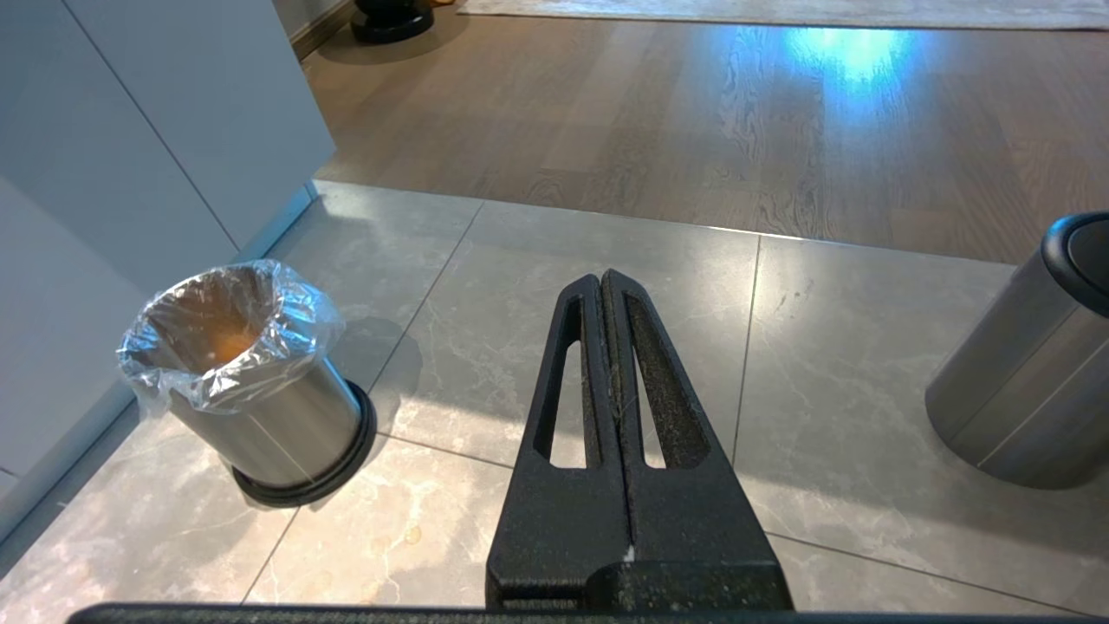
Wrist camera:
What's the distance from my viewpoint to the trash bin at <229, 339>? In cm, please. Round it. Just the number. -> 77
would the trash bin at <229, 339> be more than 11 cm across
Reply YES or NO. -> YES
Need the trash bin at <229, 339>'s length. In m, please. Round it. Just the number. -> 0.35
